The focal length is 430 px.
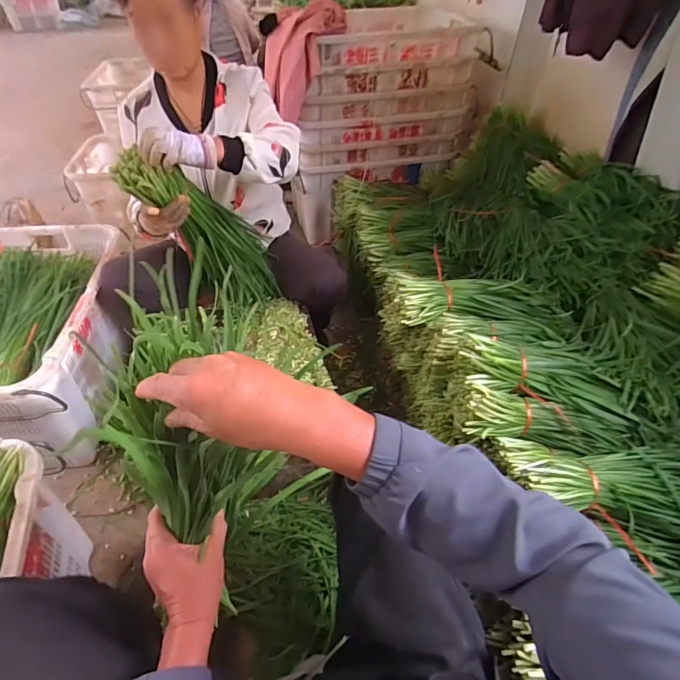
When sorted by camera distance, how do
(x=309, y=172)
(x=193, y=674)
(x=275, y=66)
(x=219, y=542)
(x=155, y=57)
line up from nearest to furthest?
(x=193, y=674) < (x=219, y=542) < (x=155, y=57) < (x=275, y=66) < (x=309, y=172)

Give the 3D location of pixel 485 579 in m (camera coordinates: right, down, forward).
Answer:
(0.123, 0.203, 0.350)

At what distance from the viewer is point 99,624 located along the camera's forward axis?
1.466 feet

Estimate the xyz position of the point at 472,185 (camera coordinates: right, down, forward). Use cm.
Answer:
(46.8, -53.7, 157.4)

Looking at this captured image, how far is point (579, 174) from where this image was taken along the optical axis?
1348 millimetres

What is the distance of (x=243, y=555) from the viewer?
3.068ft

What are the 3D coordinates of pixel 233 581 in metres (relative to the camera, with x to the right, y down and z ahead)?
(-0.235, 0.534, 0.898)

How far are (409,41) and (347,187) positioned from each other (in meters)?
0.479

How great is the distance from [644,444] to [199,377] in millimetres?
890

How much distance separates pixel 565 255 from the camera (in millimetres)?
1149

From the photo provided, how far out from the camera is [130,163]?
86.0cm

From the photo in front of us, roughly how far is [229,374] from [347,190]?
1474mm

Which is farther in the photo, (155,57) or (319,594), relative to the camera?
(155,57)

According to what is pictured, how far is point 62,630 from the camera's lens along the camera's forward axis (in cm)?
41.9

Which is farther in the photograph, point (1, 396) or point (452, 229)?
point (452, 229)

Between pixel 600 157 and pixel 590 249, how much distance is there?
42.2 cm

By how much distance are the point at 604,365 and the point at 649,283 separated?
328 millimetres

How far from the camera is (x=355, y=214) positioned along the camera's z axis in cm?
157.7

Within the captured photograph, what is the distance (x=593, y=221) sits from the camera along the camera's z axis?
1.158m

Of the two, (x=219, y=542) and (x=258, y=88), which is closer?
(x=219, y=542)

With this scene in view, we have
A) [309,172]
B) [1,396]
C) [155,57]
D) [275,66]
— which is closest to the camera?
[1,396]

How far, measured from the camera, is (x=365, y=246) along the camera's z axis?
1527 mm

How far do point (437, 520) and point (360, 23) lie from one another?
2159 mm
